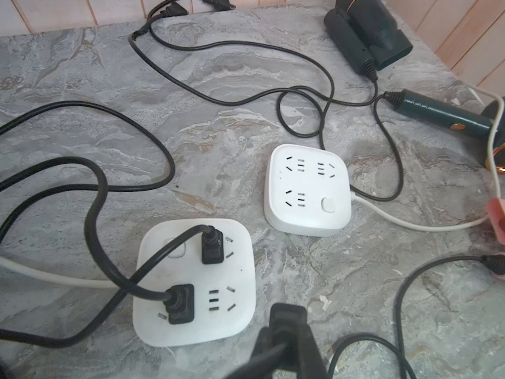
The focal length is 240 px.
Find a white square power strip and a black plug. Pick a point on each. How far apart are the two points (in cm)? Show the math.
White square power strip: at (307, 179), depth ≈ 27.1 cm
Black plug: at (212, 239), depth ≈ 19.9 cm
Offset across the image ≈ 9.7 cm
Depth offset = 27.1 - 19.9 = 7.2 cm
Straight-line distance = √(offset across the image² + depth offset²) = √(9.7² + 7.2²) = 12.1 cm
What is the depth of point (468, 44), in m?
0.525
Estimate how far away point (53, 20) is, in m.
0.325
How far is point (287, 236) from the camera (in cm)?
27.1
